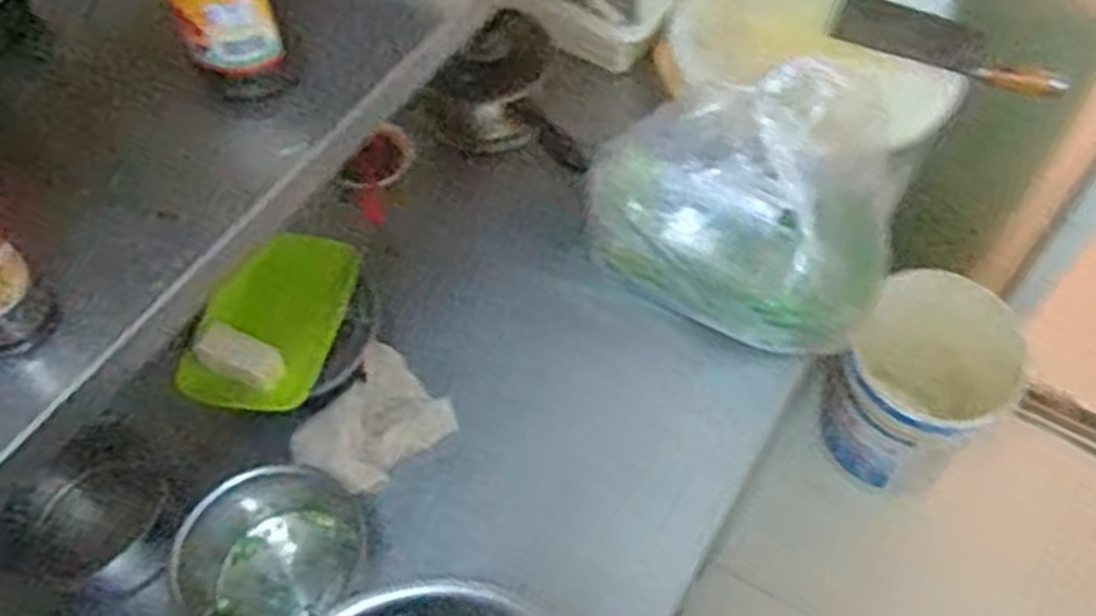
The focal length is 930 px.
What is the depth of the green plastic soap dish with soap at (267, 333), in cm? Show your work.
Endpoints: (314, 236), (227, 410)
True size: about 17.3 cm
Size in the image = sqrt((314 - 227)^2 + (410 - 236)^2) = 195 px
Distance from the camera = focal length * true size / size in the image = 930 * 17.3 / 195 = 82.5 cm
